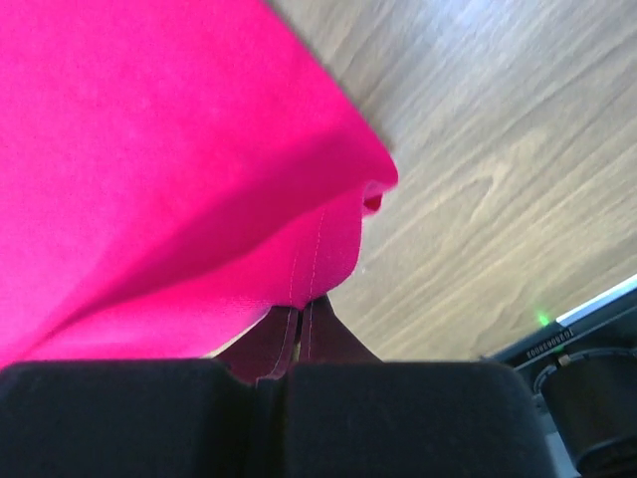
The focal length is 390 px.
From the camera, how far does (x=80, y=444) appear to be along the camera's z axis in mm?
30

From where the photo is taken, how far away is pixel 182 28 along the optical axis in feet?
0.469

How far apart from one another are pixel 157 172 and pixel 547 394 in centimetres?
26.5

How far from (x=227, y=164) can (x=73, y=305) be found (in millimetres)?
148

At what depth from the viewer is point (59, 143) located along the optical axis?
176 mm

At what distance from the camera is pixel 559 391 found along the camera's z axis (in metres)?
0.239

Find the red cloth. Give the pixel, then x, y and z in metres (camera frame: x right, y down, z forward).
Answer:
(149, 149), at (-0.077, -0.041, 0.175)

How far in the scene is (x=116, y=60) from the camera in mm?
151

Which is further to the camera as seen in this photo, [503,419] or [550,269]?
[550,269]

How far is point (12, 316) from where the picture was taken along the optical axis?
24.7 centimetres

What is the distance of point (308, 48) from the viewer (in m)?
0.148

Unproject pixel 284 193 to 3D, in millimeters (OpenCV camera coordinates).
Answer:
(-17, -21, 175)

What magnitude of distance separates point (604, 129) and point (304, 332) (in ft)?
0.521

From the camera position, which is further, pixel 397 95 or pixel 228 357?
pixel 397 95

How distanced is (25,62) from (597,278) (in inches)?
11.64

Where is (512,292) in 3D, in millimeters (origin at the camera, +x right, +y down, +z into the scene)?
(113, 30, 229)

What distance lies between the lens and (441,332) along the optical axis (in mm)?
254

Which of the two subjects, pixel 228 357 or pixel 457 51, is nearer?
pixel 228 357
